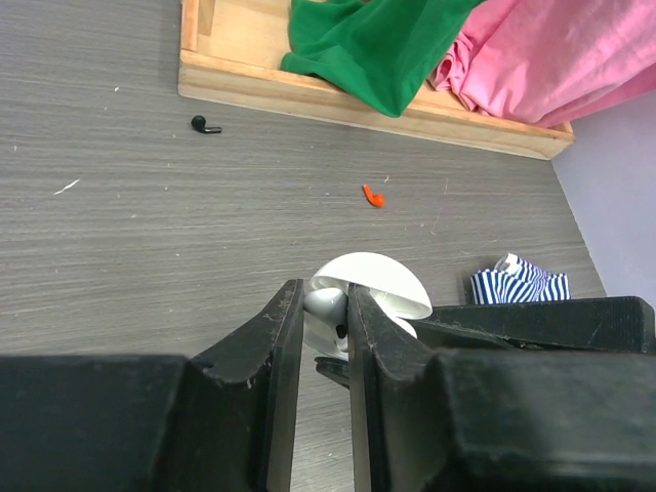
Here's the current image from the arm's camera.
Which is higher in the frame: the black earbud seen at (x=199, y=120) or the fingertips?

The black earbud seen at (x=199, y=120).

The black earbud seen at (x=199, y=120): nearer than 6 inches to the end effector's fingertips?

No.

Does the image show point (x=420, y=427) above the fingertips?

No.

